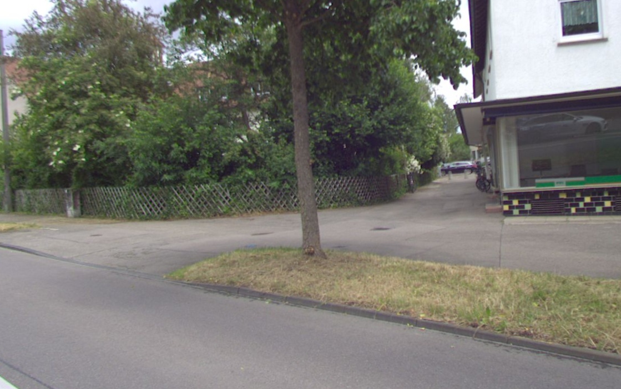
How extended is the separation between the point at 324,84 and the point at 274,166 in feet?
32.3

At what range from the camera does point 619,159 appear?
1831cm

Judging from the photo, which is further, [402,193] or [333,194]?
[402,193]

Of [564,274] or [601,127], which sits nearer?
[564,274]

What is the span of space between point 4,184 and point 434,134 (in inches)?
990

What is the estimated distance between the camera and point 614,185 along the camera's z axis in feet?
43.0

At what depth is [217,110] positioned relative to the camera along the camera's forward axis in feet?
73.0

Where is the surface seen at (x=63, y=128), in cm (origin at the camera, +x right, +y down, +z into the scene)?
(-929, -243, 2162)

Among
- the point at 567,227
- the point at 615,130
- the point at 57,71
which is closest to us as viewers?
the point at 567,227

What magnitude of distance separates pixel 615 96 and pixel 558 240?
482cm

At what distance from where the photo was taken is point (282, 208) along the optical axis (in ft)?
66.1

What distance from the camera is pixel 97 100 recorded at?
21021mm

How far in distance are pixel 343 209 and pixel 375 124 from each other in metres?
3.39

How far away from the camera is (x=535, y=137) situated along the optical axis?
19.2 meters

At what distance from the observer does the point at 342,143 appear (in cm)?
2085

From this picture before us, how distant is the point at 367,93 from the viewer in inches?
349

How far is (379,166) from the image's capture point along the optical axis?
24.3 metres

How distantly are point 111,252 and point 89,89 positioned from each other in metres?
10.2

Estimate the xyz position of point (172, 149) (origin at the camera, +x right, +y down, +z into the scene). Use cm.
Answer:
(-473, -153, 1955)

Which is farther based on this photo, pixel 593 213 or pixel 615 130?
pixel 615 130

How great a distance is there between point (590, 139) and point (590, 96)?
21.3 feet

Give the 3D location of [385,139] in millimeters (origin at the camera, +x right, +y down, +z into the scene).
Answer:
(2969, -2090, 21400)

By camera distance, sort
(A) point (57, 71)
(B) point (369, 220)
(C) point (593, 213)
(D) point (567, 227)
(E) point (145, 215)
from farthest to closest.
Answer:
(A) point (57, 71) → (E) point (145, 215) → (B) point (369, 220) → (C) point (593, 213) → (D) point (567, 227)
